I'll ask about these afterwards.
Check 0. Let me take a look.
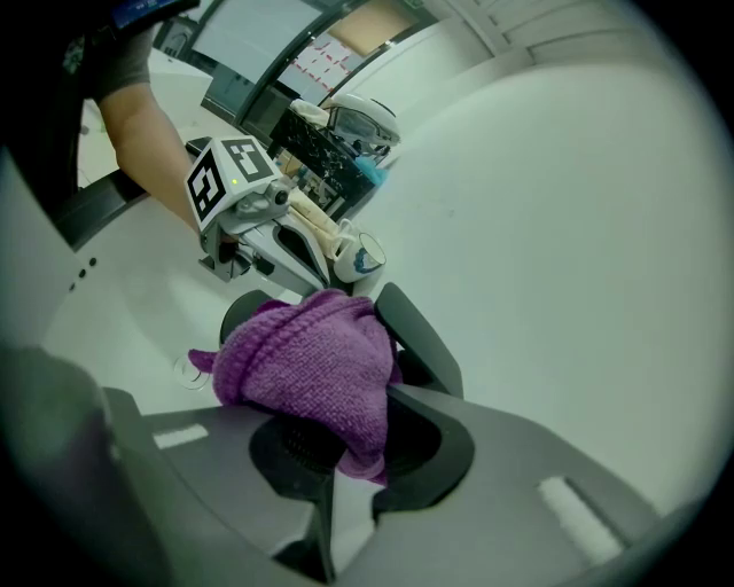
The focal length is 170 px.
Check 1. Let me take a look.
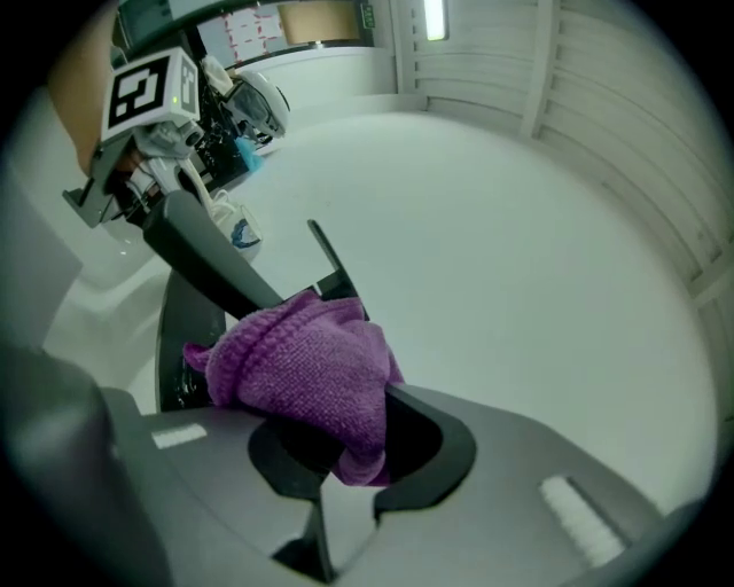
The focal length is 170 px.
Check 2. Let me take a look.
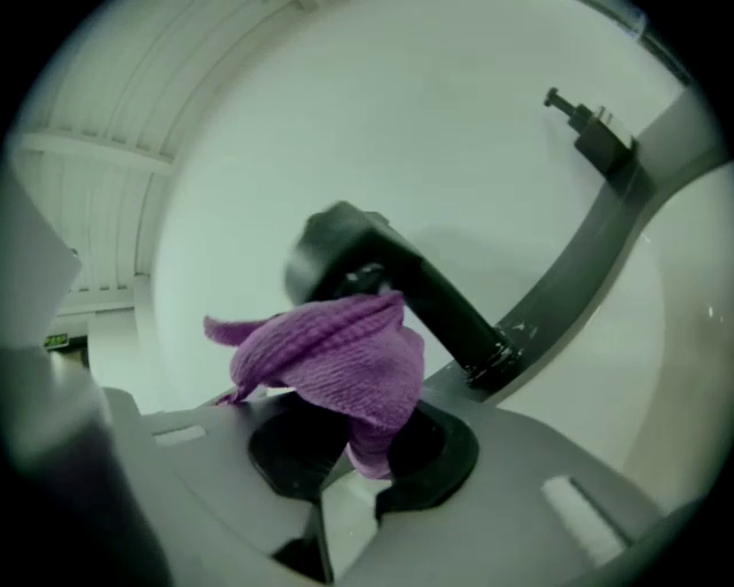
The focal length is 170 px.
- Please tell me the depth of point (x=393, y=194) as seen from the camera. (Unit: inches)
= 8.4
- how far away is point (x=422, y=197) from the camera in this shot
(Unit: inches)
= 8.0
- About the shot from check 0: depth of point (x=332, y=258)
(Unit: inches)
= 14.2
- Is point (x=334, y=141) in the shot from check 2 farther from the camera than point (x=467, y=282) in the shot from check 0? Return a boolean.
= true
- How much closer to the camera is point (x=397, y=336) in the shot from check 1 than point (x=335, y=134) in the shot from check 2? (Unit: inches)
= 1.8
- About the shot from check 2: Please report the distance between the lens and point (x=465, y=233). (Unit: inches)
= 7.4
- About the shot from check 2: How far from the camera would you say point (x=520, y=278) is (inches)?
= 6.7
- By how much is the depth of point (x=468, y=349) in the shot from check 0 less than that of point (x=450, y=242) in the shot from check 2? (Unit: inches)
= 1.6
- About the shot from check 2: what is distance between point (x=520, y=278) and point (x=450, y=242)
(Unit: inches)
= 3.8
